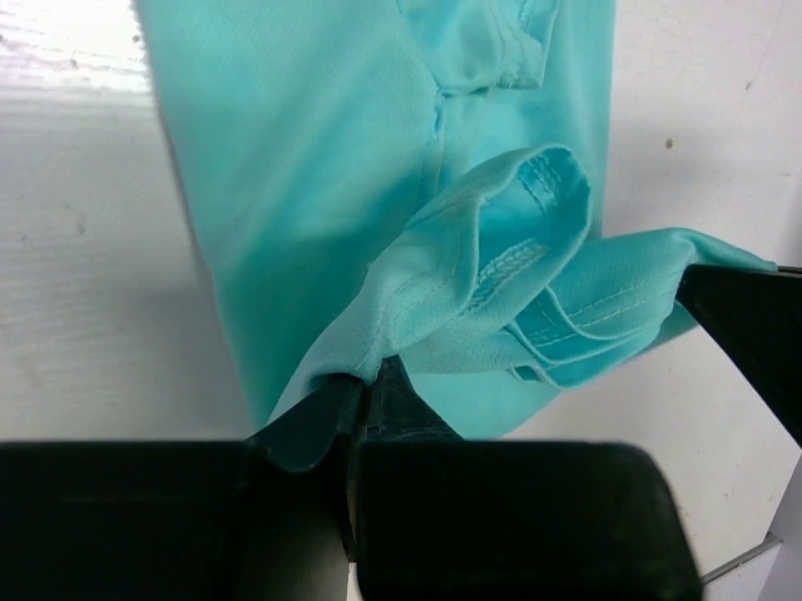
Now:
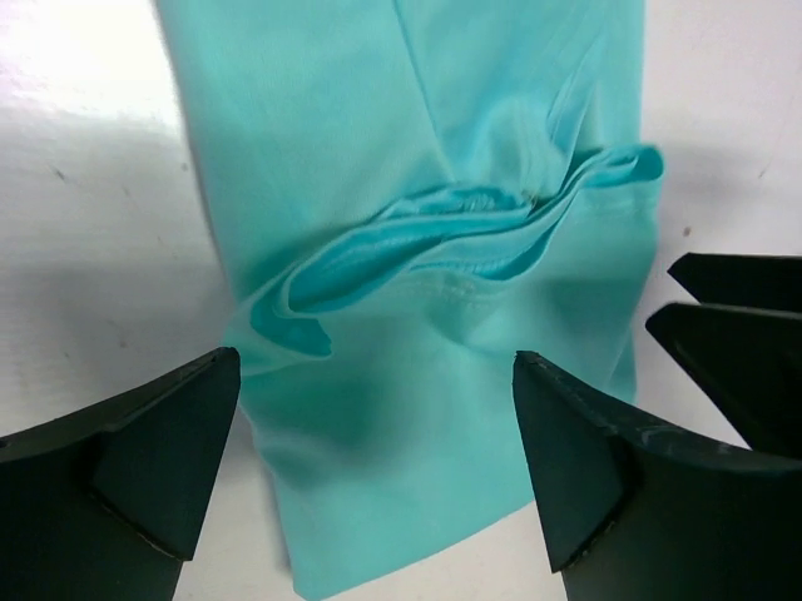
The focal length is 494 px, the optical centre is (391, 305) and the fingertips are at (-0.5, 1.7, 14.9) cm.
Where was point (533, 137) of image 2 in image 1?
[505, 27]
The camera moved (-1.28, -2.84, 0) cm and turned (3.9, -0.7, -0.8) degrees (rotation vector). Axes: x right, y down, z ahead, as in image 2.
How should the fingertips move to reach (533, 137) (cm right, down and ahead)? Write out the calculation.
Same point in image 1: (505, 27)
Lens distortion: small
Without the rotation = (505, 27) rotated by (-3.9, 0.7, 0.8) degrees = (511, 71)
Disparity in y = 71 − 137 = -66 px
Pixels from centre = 71 − 305 = -234 px
Depth = (focal length × move down − pixels from centre × move ahead) ÷ disparity = (494 × (-2.84) − (-234) × 0) ÷ (-66) = (-1402.96 − 0) ÷ (-66) = -1402.96 ÷ (-66) = 21.3 cm
Right of the camera = (x − centre x) × depth ÷ focal length = (533 − 391) × 21.3 ÷ 494 = 6.1 cm
Down from the camera = (y − centre y) × depth ÷ focal length = (137 − 305) × 21.3 ÷ 494 = -7.2 cm
Offset = (right, down, depth) − fingertips = (6.1, -7.2, 21.3) − (-0.5, 1.7, 14.9) = (6.6, -8.9, 6.4) cm
Would the fingertips close on that exact spot? no
